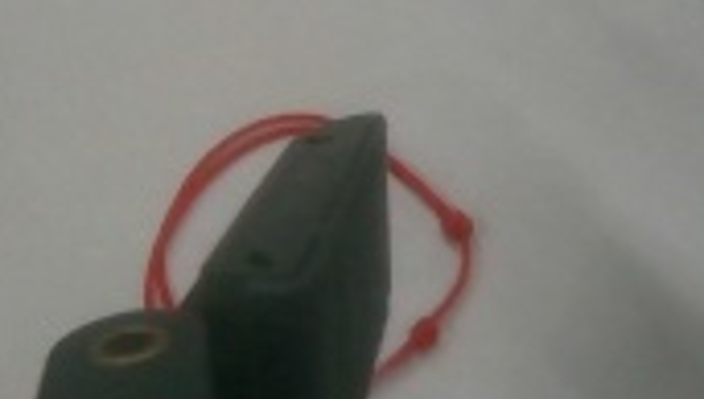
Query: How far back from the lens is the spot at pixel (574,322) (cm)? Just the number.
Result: 13.9
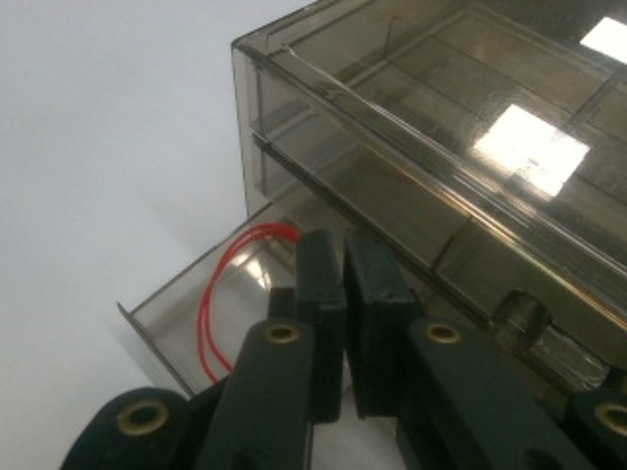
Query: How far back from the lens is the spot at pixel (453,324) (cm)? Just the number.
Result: 7.2
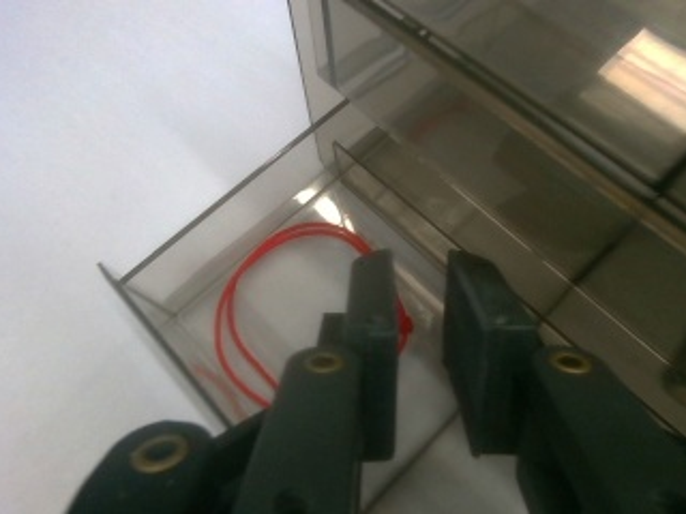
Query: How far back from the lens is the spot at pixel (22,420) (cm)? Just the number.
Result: 13.0
